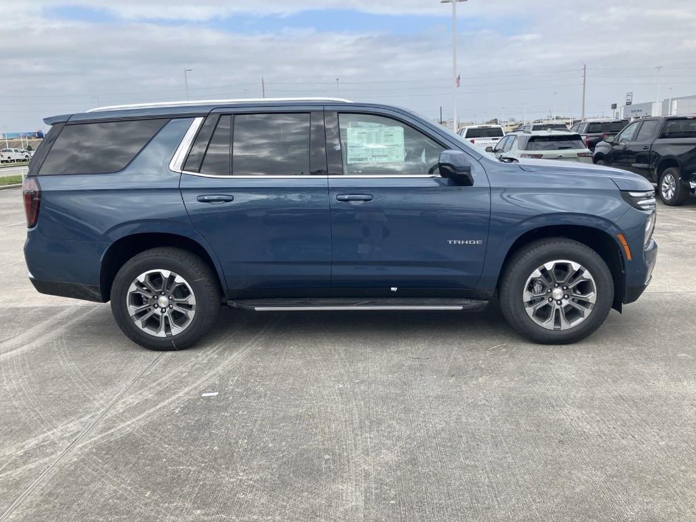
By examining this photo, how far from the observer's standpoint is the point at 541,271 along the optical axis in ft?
15.8

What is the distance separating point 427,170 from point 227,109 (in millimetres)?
1630

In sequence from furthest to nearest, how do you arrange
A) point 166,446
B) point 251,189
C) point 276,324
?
1. point 276,324
2. point 251,189
3. point 166,446

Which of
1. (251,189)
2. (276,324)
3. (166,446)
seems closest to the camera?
(166,446)

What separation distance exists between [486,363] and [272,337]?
1780 millimetres

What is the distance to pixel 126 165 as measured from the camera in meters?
4.89

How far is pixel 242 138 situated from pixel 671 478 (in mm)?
3605

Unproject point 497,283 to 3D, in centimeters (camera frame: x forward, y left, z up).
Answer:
(498, -117, -18)

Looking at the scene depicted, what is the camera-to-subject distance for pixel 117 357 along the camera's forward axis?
4.95 meters

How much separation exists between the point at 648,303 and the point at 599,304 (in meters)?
1.59

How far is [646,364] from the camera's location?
14.9 feet

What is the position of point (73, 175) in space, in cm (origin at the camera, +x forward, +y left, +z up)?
(491, 211, 66)

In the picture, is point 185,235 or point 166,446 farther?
point 185,235

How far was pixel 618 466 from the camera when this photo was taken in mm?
3201

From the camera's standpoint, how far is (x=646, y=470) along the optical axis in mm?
3158

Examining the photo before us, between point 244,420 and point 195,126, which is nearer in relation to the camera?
point 244,420

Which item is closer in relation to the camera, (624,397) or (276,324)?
(624,397)

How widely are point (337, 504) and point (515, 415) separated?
53.3 inches

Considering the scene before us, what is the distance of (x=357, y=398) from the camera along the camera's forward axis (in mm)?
4059

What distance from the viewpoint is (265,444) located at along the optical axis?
3.49m

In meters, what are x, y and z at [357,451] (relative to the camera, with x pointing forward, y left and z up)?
(3.40, -0.05, -1.02)

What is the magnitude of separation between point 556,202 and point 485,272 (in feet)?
2.39

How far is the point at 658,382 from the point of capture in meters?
4.21
